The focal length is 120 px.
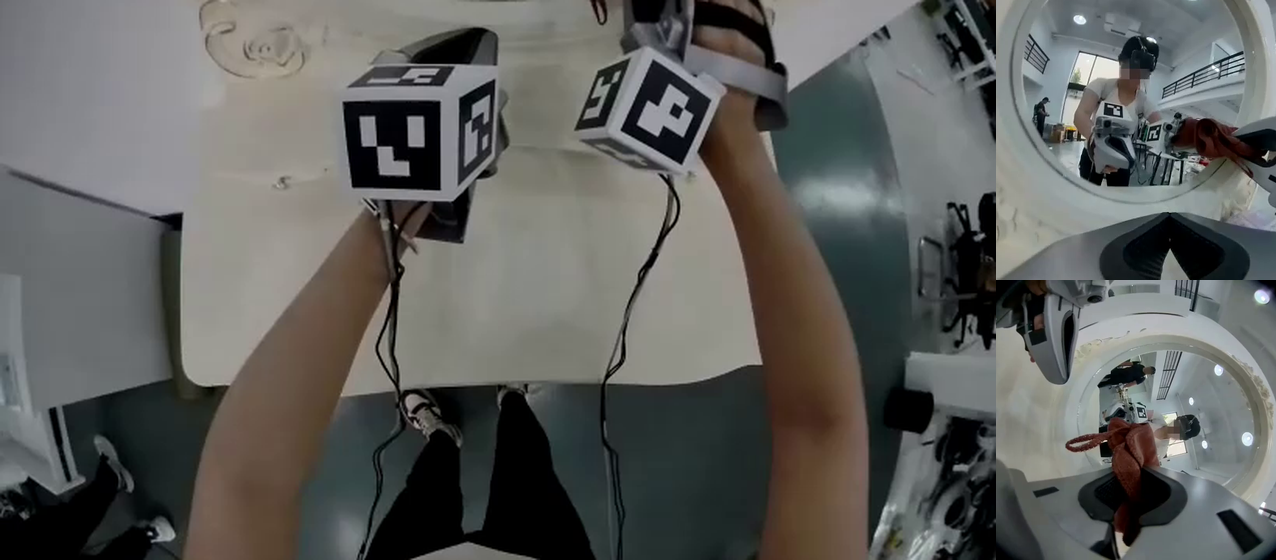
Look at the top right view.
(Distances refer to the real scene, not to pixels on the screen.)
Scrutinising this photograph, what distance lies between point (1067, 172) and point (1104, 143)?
0.123 m

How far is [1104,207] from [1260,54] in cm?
46.2

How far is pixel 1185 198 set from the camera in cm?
19.0

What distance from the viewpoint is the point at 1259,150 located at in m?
0.120

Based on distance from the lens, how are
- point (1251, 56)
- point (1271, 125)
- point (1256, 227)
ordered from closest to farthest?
point (1271, 125) < point (1256, 227) < point (1251, 56)

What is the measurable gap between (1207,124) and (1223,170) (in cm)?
11.2

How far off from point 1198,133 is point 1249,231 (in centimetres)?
13.2

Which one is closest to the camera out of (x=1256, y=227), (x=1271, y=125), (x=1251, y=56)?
(x=1271, y=125)

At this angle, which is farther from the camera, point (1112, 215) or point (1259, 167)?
point (1112, 215)

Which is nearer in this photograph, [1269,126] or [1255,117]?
[1269,126]

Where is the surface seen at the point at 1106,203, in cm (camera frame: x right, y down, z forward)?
(-4.6, 9.1, 16.8)

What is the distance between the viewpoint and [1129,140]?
30.8cm

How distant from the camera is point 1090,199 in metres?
0.158

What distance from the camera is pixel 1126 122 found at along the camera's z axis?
31.9 centimetres

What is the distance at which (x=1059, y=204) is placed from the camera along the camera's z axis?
131mm

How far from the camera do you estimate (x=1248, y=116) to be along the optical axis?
0.204 m

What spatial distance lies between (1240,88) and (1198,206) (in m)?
2.993

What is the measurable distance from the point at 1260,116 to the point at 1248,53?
178 millimetres

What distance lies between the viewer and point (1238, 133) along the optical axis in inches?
5.46

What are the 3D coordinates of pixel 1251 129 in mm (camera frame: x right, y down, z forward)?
(156, -20, 122)

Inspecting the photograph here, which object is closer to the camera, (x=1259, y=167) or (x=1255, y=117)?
(x=1259, y=167)

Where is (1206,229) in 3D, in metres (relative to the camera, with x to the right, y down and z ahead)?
(0.042, 0.057, 0.056)

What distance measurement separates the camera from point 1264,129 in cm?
10.3
